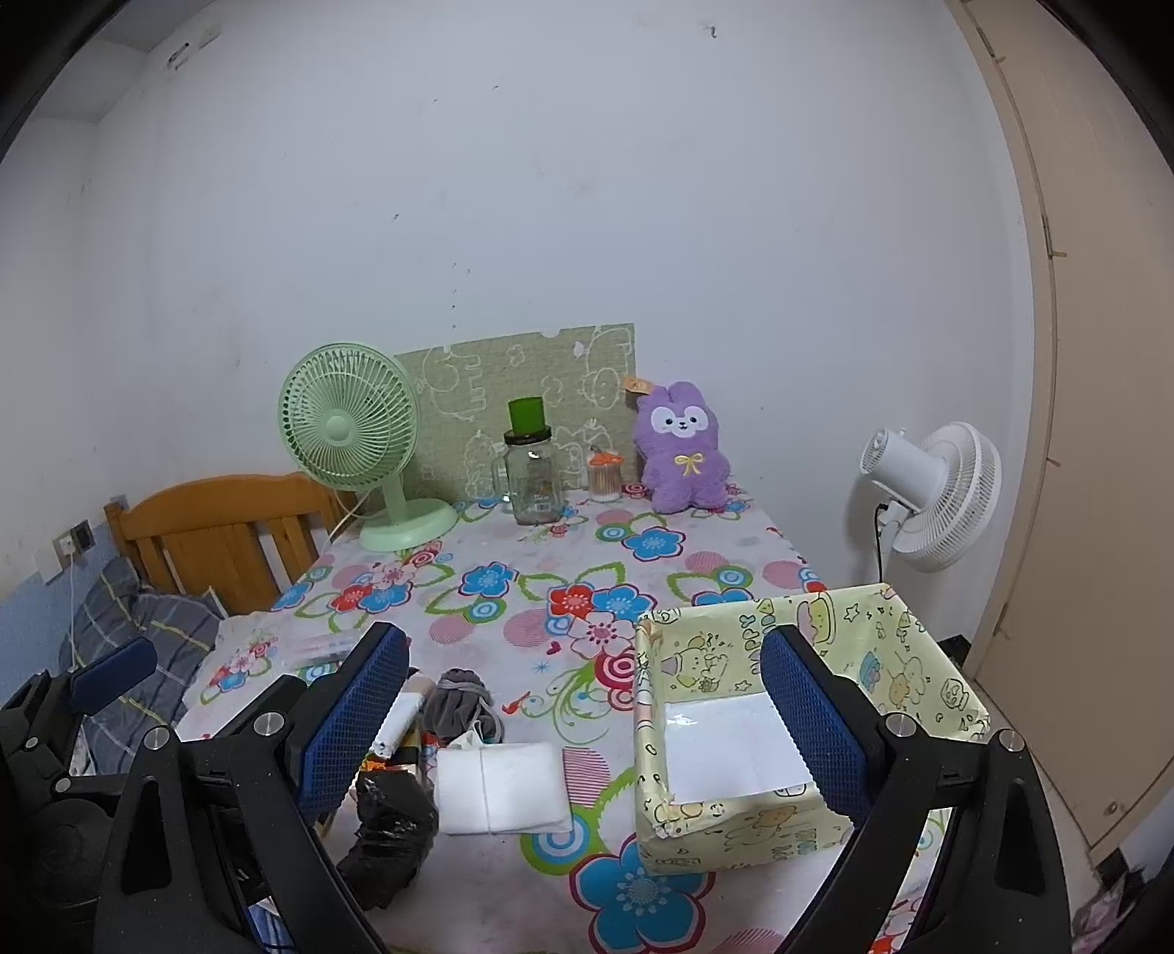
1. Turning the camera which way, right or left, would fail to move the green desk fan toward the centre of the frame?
right
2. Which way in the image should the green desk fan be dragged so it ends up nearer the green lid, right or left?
right
